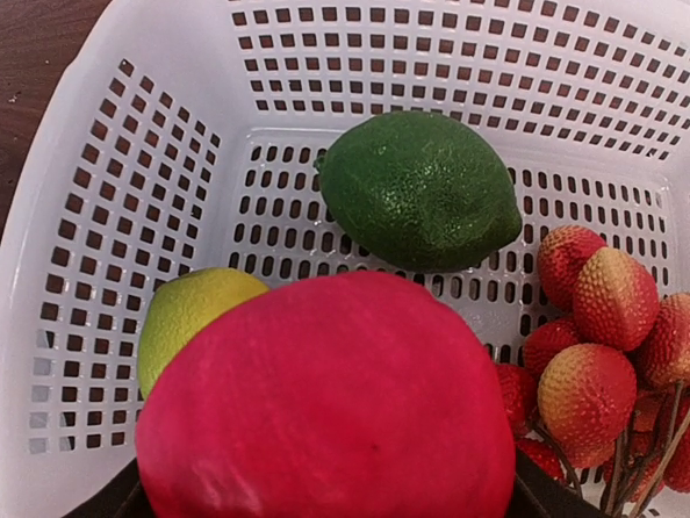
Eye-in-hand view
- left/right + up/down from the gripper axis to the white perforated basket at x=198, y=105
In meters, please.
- left: 0.066 m / up: 0.074 m
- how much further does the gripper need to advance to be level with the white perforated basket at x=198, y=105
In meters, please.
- 0.133 m
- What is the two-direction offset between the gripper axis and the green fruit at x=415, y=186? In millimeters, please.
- right: 31 mm / up: 48 mm
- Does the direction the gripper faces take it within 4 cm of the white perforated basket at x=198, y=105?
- no
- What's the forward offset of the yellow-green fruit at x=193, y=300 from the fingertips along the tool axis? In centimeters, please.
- 4.8 cm
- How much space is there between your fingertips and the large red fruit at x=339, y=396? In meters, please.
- 0.042 m
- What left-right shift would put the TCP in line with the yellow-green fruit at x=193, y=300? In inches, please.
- left: 1.9 in
